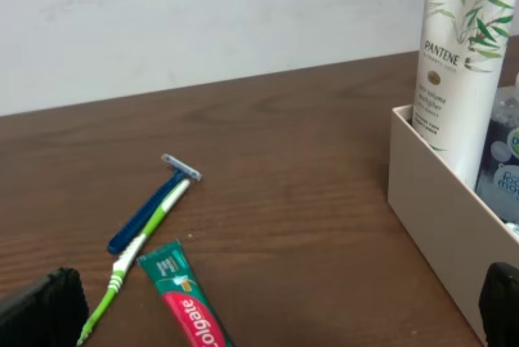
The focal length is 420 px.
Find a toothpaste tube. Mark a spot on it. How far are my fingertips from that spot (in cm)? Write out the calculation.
Where the fingertips would meet: at (268, 287), depth ~ 9.5 cm
Toothpaste tube: at (164, 265), depth ~ 31.3 cm
Ahead = object depth - fingertip depth = 31.3 - 9.5 = 21.8 cm
Right of the fingertips ~ -8.0 cm
Down from the fingertips ~ 6.0 cm
Straight-line distance = sqrt(ahead**2 + right**2 + down**2) = sqrt(21.8**2 + (-8.0)**2 + 6.0**2) = 24.0 cm
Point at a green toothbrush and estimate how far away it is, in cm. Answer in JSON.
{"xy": [124, 261], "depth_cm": 32.2}
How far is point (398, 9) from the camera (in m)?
0.60
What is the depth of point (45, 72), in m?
0.58
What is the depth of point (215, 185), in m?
0.41
